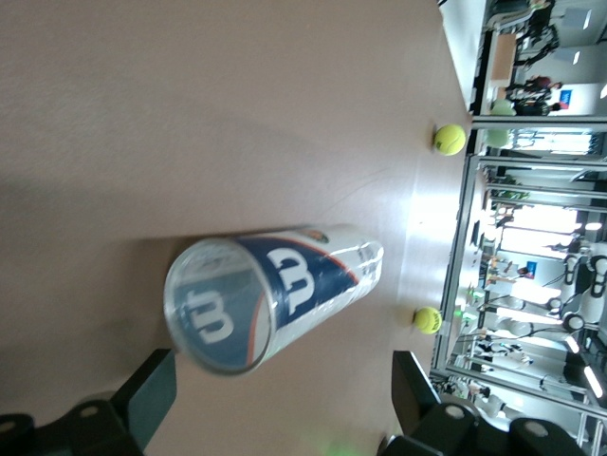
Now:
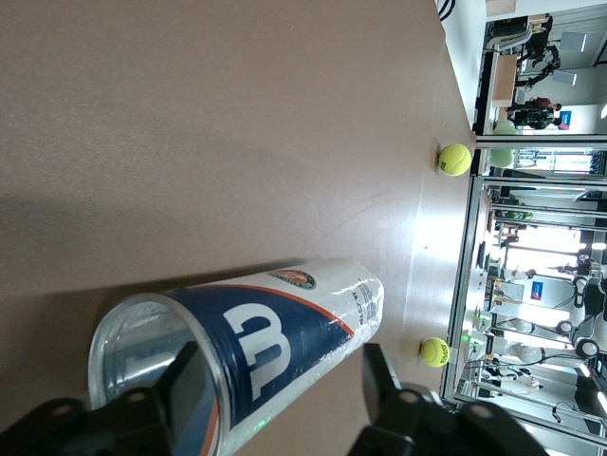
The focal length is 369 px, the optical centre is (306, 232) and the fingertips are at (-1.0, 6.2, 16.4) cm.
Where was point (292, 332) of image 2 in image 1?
[314, 271]
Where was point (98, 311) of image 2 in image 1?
[172, 252]
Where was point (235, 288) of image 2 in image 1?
[271, 238]
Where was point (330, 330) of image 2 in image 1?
[341, 275]
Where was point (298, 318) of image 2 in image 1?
[318, 262]
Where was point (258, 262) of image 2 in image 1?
[279, 225]
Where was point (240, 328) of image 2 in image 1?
[279, 264]
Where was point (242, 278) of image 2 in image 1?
[273, 233]
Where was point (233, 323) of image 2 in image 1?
[275, 260]
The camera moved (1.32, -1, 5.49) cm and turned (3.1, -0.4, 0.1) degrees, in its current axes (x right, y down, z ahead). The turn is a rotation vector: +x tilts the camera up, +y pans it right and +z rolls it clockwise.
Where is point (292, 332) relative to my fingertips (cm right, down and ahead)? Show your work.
In image 1: (314, 271)
Lens distortion: small
Without the rotation = (314, 271) rotated by (-3.1, 0.4, -0.1) degrees = (317, 291)
Disparity in y = 291 - 332 = -41 px
Pixels from centre = 291 - 232 = 59 px
Depth = (focal length * move down - pixels from centre * move ahead) / disparity = (369 * (-1) - 59 * 5.49) / (-41) = (-369 - 323.91) / (-41) = -692.91 / (-41) = 16.9 cm
Right of the camera = (x - centre x) * depth / focal length = (292 - 306) * 16.9 / 369 = -0.6 cm
Down from the camera = (y - centre y) * depth / focal length = (332 - 232) * 16.9 / 369 = 4.6 cm
Offset = (right, down, depth) - fingertips = (-0.6, 4.6, 16.9) - (-1.0, 6.2, 16.4) = (0.4, -1.6, 0.5) cm
Between the fingers? maybe
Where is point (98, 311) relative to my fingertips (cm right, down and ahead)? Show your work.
In image 1: (172, 252)
Lens distortion: small
Without the rotation = (172, 252) rotated by (-3.1, 0.4, -0.1) degrees = (174, 272)
Disparity in x = 174 - 98 = 76 px
Pixels from centre = 174 - 306 = -132 px
Depth = (focal length * move right - pixels from centre * move ahead) / disparity = (369 * 1.32 - (-132) * 5.49) / 76 = (487.08 - (-724.68)) / 76 = 1211.76 / 76 = 15.9 cm
Right of the camera = (x - centre x) * depth / focal length = (98 - 306) * 15.9 / 369 = -9.0 cm
Down from the camera = (y - centre y) * depth / focal length = (311 - 232) * 15.9 / 369 = 3.4 cm
Offset = (right, down, depth) - fingertips = (-9.0, 3.4, 15.9) - (-1.0, 6.2, 16.4) = (-8.0, -2.8, -0.5) cm
Between the fingers? no
